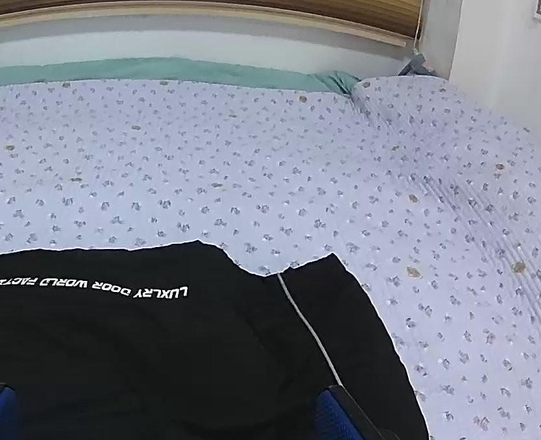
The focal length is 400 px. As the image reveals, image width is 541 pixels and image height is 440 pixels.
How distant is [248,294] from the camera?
1.005 feet

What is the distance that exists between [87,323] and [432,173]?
597 millimetres

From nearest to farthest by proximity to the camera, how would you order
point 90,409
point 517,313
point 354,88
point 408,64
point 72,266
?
point 90,409 < point 72,266 < point 517,313 < point 354,88 < point 408,64

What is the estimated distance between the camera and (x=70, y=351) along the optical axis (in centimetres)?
22.7

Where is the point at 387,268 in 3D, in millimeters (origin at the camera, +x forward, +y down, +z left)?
(462, 51, -139)

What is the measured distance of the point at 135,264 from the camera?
30.5 cm

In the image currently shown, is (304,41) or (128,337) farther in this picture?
(304,41)

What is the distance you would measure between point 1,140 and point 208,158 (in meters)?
0.378

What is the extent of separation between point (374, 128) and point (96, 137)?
0.488m

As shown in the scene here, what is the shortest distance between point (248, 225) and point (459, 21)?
897 mm

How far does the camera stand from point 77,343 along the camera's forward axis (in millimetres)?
232

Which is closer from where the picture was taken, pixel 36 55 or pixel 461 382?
pixel 461 382

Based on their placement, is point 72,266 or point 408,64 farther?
point 408,64

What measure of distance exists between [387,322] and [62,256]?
317mm

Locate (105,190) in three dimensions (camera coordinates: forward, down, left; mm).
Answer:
(519, -45, 221)

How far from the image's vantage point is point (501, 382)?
0.363 meters

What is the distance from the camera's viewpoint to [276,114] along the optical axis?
29.40 inches

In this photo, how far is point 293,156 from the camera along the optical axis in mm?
634

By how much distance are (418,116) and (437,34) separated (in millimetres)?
518

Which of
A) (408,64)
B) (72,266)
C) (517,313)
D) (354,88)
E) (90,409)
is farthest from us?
(408,64)

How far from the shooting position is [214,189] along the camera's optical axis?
548 mm

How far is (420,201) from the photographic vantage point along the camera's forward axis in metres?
0.594

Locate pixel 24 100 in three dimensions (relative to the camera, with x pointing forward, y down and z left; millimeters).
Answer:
(720, -276, 495)
